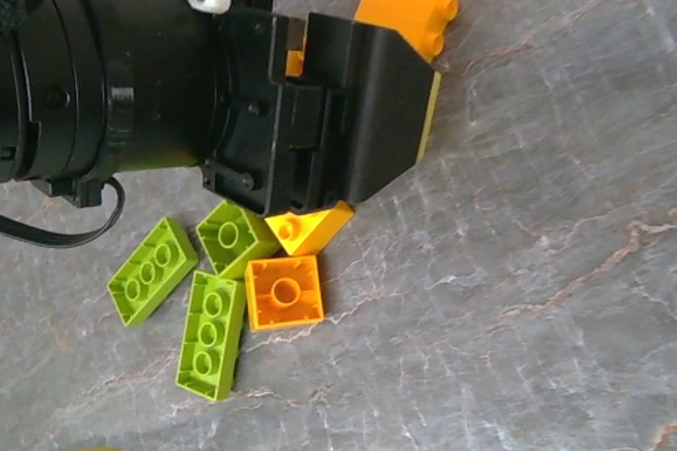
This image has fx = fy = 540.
Question: To slide the green lego at column 161, row 262 until it touches the orange lego at column 285, row 299, which way, left or right, must the green lego at column 161, row 262 be pushed as seen in the image?
Answer: Right

Question: If an outpainting tool extended the scene outward past the green lego at column 161, row 262, away from the orange lego at column 285, row 299, which border would grow, left or right?
Answer: Left

